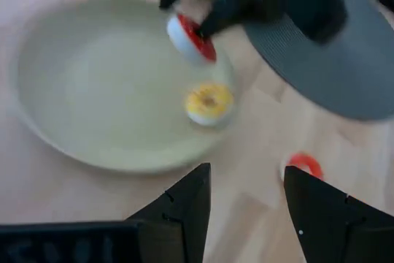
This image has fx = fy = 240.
Q: gripper to the yellow donut seen at 209,104: go left or go right?
A: Left
Q: What advance is still needed to bring the fingertips level with the yellow donut seen at 209,104 in cm?
A: 13.6 centimeters
